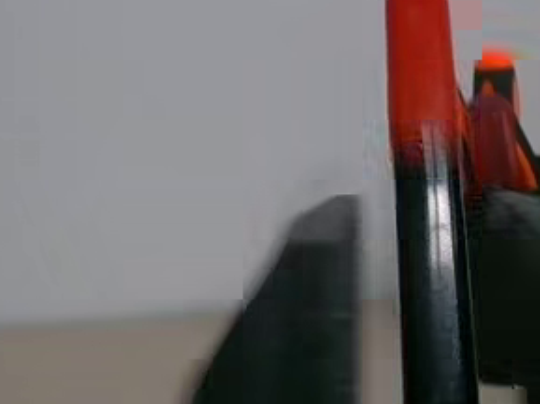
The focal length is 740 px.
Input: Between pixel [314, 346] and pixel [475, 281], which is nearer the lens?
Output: For pixel [475, 281] versus pixel [314, 346], closer to the camera is pixel [314, 346].
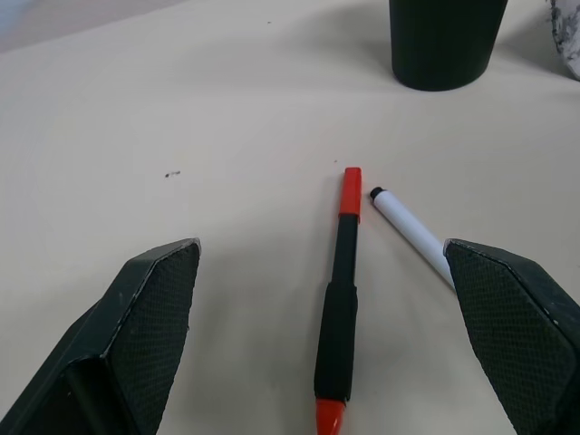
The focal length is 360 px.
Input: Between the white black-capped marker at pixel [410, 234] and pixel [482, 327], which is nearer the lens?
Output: For pixel [482, 327] versus the white black-capped marker at pixel [410, 234], closer to the camera is pixel [482, 327].
